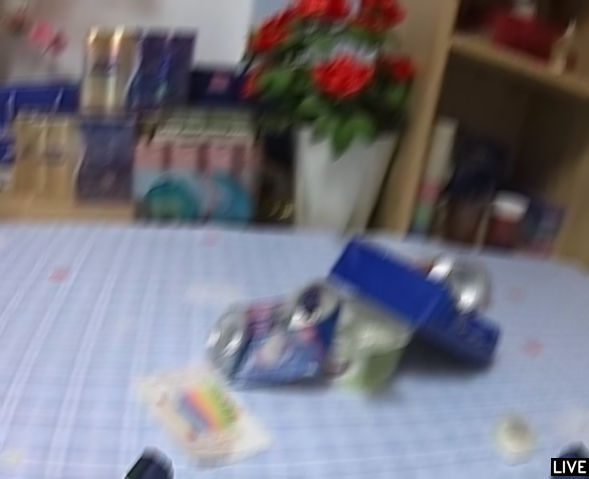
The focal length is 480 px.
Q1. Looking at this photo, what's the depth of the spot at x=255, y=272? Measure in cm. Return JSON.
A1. {"answer_cm": 59.1}

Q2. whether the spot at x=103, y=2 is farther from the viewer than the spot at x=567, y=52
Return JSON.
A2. {"answer": true}

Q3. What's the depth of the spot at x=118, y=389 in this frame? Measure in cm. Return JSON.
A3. {"answer_cm": 35.0}

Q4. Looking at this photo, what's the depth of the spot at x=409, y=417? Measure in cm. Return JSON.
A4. {"answer_cm": 36.1}

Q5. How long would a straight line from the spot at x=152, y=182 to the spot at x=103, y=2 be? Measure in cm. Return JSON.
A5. {"answer_cm": 53.2}

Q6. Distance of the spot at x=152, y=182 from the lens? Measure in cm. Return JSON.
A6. {"answer_cm": 71.9}

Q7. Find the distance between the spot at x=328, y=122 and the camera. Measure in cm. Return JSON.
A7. {"answer_cm": 67.2}

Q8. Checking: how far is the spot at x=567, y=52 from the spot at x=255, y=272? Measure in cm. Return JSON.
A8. {"answer_cm": 73.7}

